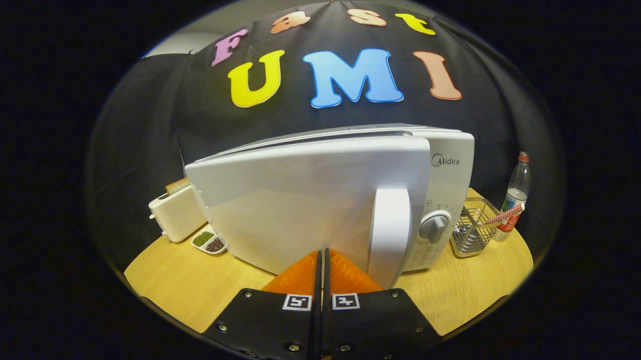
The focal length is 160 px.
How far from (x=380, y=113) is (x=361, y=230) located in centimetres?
53.1

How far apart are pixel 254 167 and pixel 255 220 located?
0.072m

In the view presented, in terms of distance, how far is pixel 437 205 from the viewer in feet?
0.432

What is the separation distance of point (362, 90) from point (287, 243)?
0.584 meters

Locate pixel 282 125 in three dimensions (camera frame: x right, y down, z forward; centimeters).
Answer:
(-16.8, -27.5, 58.5)

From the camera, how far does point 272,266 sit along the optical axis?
8.41 inches

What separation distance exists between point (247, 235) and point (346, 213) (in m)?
0.148

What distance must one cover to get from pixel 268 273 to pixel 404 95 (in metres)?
0.700

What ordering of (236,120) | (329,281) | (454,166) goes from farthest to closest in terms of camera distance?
(236,120)
(454,166)
(329,281)

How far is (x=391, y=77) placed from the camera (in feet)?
1.398

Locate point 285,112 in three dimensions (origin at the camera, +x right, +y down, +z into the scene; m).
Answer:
(-0.155, -0.330, 0.563)

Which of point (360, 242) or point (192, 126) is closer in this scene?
point (360, 242)

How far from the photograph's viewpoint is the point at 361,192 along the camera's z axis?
0.340 ft

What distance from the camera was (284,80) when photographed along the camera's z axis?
507 mm

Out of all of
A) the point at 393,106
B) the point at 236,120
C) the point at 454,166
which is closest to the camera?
the point at 454,166

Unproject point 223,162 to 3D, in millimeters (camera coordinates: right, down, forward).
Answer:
(-101, -28, 140)

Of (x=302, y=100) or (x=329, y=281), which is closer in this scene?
(x=329, y=281)

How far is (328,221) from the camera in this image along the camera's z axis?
0.407 feet

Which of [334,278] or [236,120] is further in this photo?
[236,120]

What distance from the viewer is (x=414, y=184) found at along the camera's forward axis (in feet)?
0.295

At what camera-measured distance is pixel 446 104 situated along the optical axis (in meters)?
0.404

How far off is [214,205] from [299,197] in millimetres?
155

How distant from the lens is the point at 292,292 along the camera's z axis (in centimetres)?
7.4
